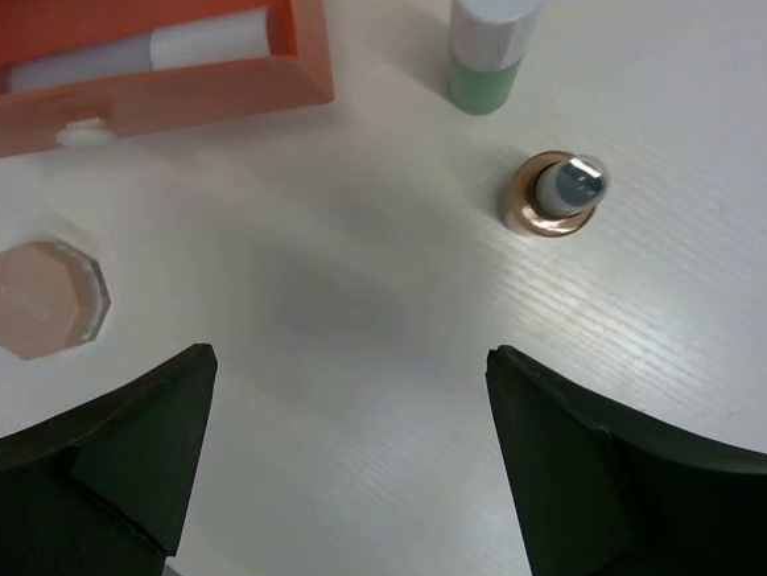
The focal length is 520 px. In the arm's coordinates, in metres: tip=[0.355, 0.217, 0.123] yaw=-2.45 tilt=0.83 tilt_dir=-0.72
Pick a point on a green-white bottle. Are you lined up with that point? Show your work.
Green-white bottle: at (495, 35)
Spot straight below the gripper: (396, 309)
Offset right in the picture ≈ 0.043 m
Offset up in the picture ≈ 0.098 m
Picture right, in the arm's axes = (cos(yaw), sin(yaw)) = (cos(-2.45), sin(-2.45)) = (-0.770, -0.638)
Picture up, in the arm's axes = (-sin(yaw), cos(yaw)) = (0.638, -0.770)
Move = offset right · picture right + offset up · picture up = 0.043 · (-0.770, -0.638) + 0.098 · (0.638, -0.770) = (0.029, -0.103) m
Goal = tip + move = (0.355, 0.217) + (0.029, -0.103) = (0.384, 0.114) m
Length of the move = √(0.029² + (-0.103)²) = 0.107 m
Lined up (within 0.02 m)? 0.107 ≥ 0.02, so no
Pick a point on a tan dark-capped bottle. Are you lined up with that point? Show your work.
Tan dark-capped bottle: at (553, 193)
Spot straight below the gripper: (396, 309)
Offset right in the picture ≈ 0.064 m
Offset up in the picture ≈ 0.049 m
Picture right, in the arm's axes = (cos(yaw), sin(yaw)) = (cos(-2.45), sin(-2.45)) = (-0.770, -0.638)
Picture up, in the arm's axes = (-sin(yaw), cos(yaw)) = (0.638, -0.770)
Move = offset right · picture right + offset up · picture up = 0.064 · (-0.770, -0.638) + 0.049 · (0.638, -0.770) = (-0.018, -0.079) m
Goal = tip + move = (0.355, 0.217) + (-0.018, -0.079) = (0.337, 0.138) m
Length of the move = √((-0.018)² + (-0.079)²) = 0.081 m
Lined up (within 0.02 m)? 0.081 ≥ 0.02, so no
